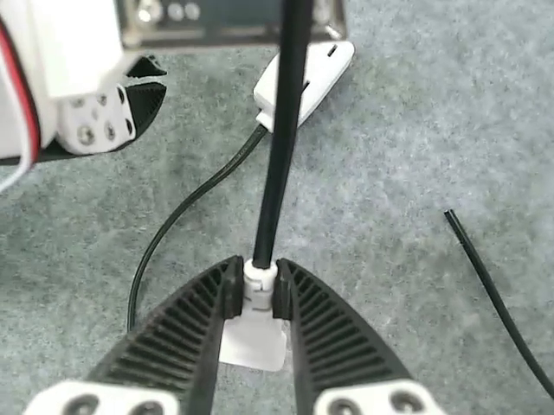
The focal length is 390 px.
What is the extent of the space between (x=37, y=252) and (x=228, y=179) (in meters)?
0.10

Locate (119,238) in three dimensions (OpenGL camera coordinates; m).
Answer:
(-0.081, -0.018, -0.206)

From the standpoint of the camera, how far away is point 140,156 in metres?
0.21

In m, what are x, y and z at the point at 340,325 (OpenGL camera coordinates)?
(0.017, -0.031, -0.098)

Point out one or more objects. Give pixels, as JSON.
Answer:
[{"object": "small white plug", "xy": [253, 340]}, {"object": "white outlet socket", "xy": [309, 77]}]

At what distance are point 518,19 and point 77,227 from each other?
268 millimetres

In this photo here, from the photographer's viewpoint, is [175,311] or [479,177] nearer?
[175,311]

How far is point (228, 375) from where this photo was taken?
0.676 ft

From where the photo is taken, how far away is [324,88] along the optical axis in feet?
0.64

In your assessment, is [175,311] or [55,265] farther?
[55,265]

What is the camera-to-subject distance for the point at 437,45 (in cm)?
22.0

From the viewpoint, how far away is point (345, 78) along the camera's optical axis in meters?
0.22

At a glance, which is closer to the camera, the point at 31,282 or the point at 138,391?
the point at 138,391

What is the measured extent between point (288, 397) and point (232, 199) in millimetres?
108

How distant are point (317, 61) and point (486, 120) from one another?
0.331ft

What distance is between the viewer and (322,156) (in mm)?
218

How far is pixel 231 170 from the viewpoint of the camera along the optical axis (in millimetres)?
213

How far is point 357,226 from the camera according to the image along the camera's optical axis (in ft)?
0.70
